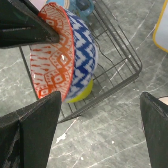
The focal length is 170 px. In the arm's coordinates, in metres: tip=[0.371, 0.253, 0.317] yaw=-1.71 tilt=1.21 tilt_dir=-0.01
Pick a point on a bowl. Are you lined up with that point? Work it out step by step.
Bowl: pixel (67, 55)
Going straight down, the gripper lands at: (144, 116)
Offset right in the image ≈ -0.071 m
Offset up in the image ≈ 0.071 m
Image right, in the arm's axes = (cos(yaw), sin(yaw)) = (cos(-1.71), sin(-1.71)) = (-0.139, -0.990)
Image up, in the arm's axes = (-sin(yaw), cos(yaw)) = (0.990, -0.139)
Move = offset right × image right + offset up × image up = -0.071 × (-0.139, -0.990) + 0.071 × (0.990, -0.139) = (0.080, 0.060) m
Goal = tip + move = (0.371, 0.253) + (0.080, 0.060) = (0.451, 0.313) m
Distance to move = √(0.080² + 0.060²) = 0.100 m
Lined up (within 0.02 m)? 0.100 ≥ 0.02, so no
